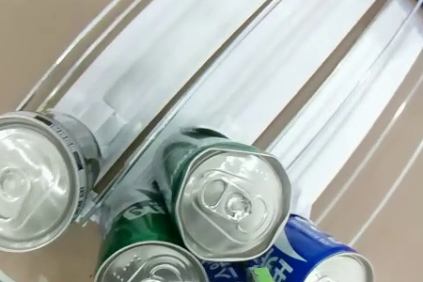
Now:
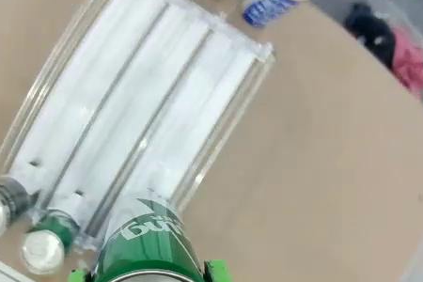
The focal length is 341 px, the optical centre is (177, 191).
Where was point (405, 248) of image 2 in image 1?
out of view
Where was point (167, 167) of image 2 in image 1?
[316, 160]
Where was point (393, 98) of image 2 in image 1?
out of view
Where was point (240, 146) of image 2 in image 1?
[396, 151]
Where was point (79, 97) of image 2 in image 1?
[207, 13]
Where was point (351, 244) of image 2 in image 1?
out of view
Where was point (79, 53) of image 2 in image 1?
out of view
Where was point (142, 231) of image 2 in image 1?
moved
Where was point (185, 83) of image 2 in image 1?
[356, 45]
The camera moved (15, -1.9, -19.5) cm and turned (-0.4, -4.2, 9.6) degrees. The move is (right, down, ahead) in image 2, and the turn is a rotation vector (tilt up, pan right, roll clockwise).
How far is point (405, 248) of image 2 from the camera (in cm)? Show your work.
In image 1: out of view, so can't triangulate
Depth ~ 55.9 cm
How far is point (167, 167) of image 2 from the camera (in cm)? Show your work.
In image 1: (316, 160)
Lens distortion: too large to triangulate
Depth ~ 47.1 cm
